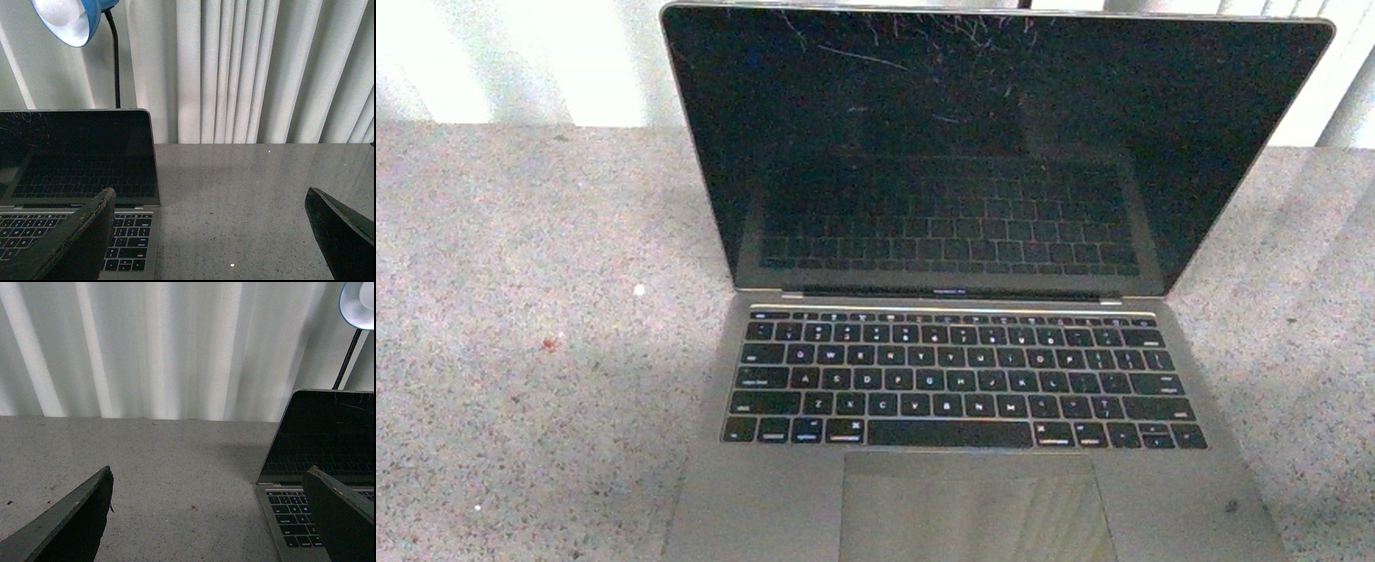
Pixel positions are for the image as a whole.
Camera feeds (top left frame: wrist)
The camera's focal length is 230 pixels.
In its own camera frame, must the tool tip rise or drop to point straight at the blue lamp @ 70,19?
up
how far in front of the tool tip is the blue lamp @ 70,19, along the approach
312 mm
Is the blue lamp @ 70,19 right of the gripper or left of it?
left
